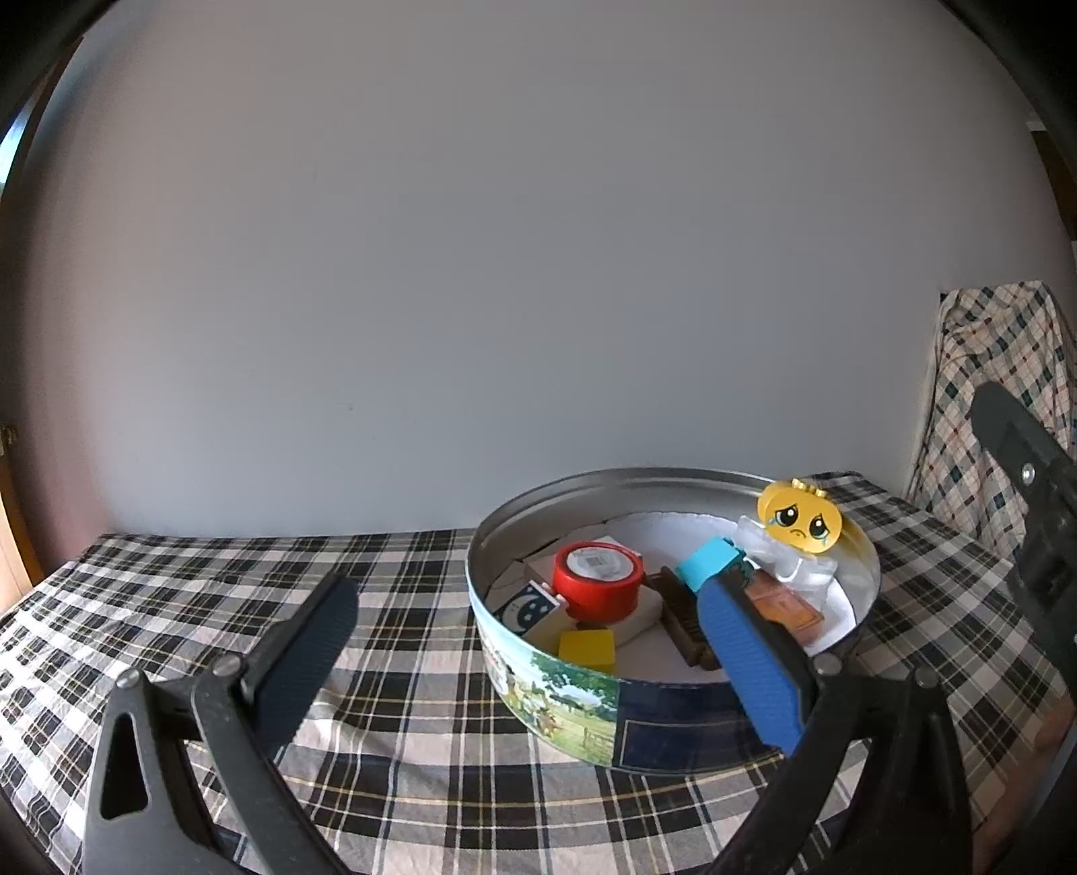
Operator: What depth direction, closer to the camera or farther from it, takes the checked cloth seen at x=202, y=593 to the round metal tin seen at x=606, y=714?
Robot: closer
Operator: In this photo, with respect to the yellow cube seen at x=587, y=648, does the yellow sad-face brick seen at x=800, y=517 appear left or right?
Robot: right
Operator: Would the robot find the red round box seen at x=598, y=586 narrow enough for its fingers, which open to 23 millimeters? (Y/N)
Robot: N
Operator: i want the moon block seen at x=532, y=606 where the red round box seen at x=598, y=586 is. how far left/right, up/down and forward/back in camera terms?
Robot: right 35 millimeters; up 12 millimeters; back 2 millimeters
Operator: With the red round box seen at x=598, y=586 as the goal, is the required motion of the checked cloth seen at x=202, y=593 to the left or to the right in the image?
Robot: right
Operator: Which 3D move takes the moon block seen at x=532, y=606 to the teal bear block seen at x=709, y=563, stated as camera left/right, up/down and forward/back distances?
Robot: right 112 millimeters; up 15 millimeters; forward 22 millimeters
